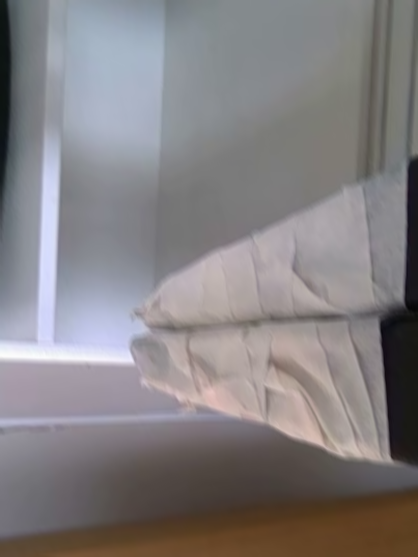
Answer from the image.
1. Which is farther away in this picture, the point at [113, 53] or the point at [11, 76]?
point at [113, 53]
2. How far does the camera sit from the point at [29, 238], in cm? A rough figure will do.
61
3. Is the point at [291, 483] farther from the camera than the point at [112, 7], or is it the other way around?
point at [112, 7]
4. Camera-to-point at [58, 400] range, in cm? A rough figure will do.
49
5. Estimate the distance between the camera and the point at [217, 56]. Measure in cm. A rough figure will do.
116
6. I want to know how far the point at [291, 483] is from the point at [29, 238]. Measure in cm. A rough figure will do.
33
